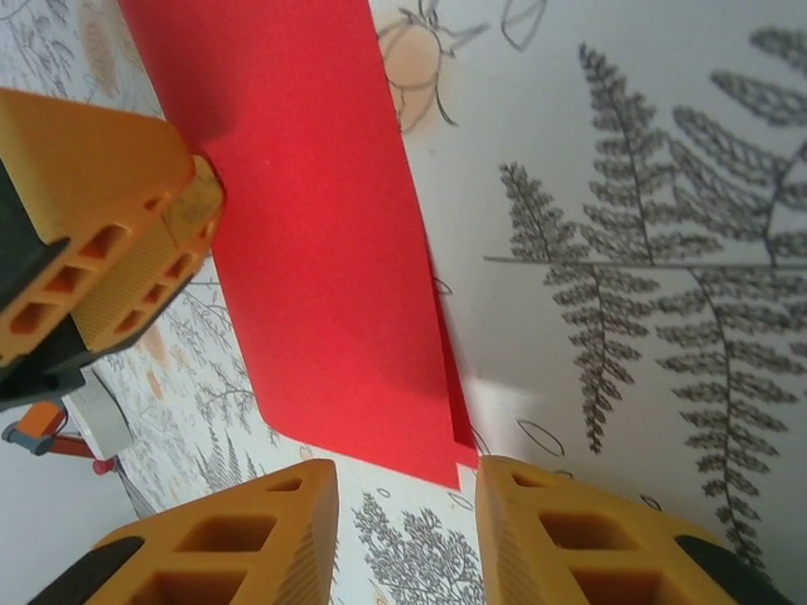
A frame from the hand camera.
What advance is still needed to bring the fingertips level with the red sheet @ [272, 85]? 5.1 centimetres or so.
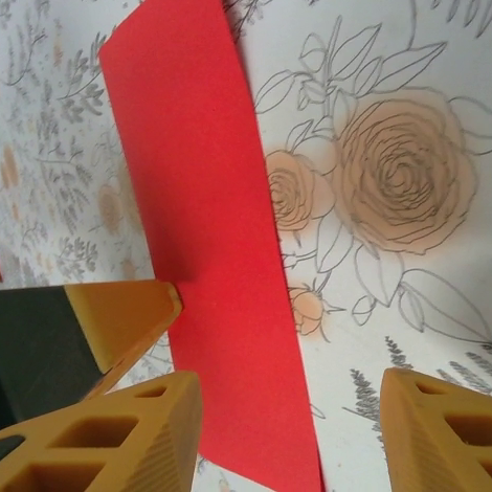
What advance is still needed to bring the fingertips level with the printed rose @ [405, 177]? 2.9 centimetres or so.
